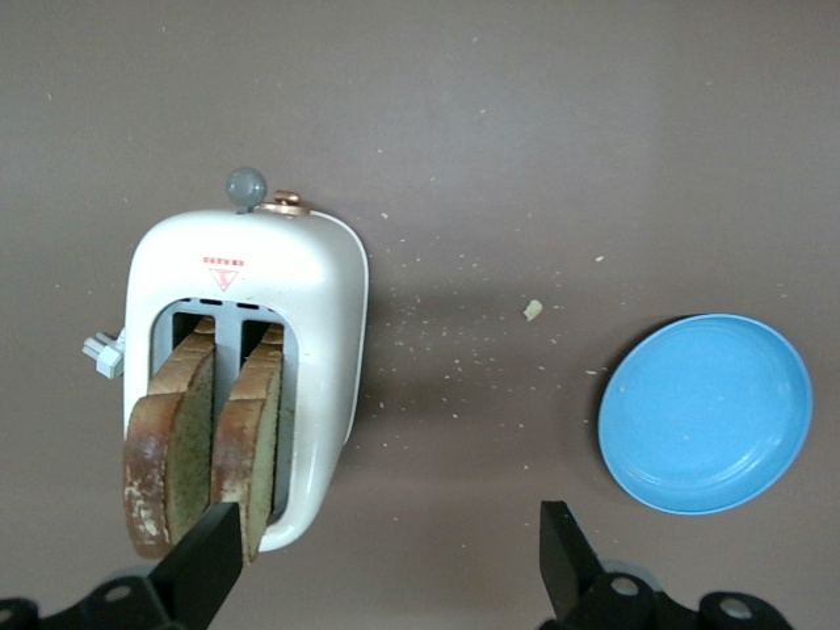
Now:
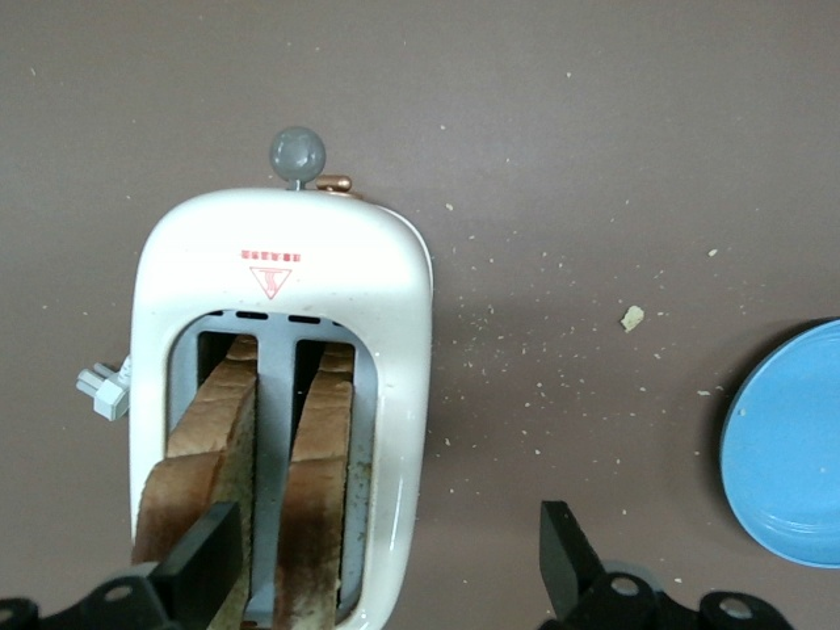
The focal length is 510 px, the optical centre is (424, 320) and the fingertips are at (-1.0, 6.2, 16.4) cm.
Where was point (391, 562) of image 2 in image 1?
[311, 483]
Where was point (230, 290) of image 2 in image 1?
[195, 284]
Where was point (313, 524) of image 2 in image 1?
[237, 436]
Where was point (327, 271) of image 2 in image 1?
[263, 272]
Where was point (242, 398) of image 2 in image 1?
[201, 359]
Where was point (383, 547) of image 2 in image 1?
[304, 471]
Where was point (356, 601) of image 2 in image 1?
[284, 508]
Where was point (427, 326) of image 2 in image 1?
[338, 312]
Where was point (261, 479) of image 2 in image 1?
[217, 418]
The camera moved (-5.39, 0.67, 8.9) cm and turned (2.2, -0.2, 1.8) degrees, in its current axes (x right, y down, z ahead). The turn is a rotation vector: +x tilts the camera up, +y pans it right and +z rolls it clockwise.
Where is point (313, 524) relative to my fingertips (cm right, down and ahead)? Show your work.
In image 1: (237, 436)
Lens distortion: small
With the camera's turn undone = (237, 436) rotated by (-2.2, 0.2, -1.8) degrees = (241, 462)
Disparity in x = 241 - 313 = -72 px
Pixels from centre = 241 - 424 = -183 px
Depth = (focal length × move right - pixels from centre × move ahead) / disparity = (510 × (-5.39) - (-183) × 8.9) / (-72) = (-2748.9 - (-1628.7)) / (-72) = -1120.2 / (-72) = 15.6 cm
Right of the camera = (x - centre x) × depth / focal length = (313 - 424) × 15.6 / 510 = -3.4 cm
Down from the camera = (y - centre y) × depth / focal length = (524 - 320) × 15.6 / 510 = 6.2 cm
Offset = (right, down, depth) - fingertips = (-3.4, 6.2, 15.6) - (-1.0, 6.2, 16.4) = (-2.4, 0.0, -0.8) cm
Between the fingers? maybe
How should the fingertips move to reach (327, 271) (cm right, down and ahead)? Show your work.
In image 1: (263, 272)
Lens distortion: small
With the camera's turn undone = (263, 272) rotated by (-2.2, 0.2, -1.8) degrees = (264, 297)
Disparity in x = 264 - 327 = -63 px
Pixels from centre = 264 - 424 = -160 px
Depth = (focal length × move right - pixels from centre × move ahead) / disparity = (510 × (-5.39) - (-160) × 8.9) / (-63) = (-2748.9 - (-1424)) / (-63) = -1324.9 / (-63) = 21.0 cm
Right of the camera = (x - centre x) × depth / focal length = (327 - 424) × 21.0 / 510 = -4.0 cm
Down from the camera = (y - centre y) × depth / focal length = (271 - 320) × 21.0 / 510 = -2.0 cm
Offset = (right, down, depth) - fingertips = (-4.0, -2.0, 21.0) - (-1.0, 6.2, 16.4) = (-3.0, -8.2, 4.6) cm
Between the fingers? no
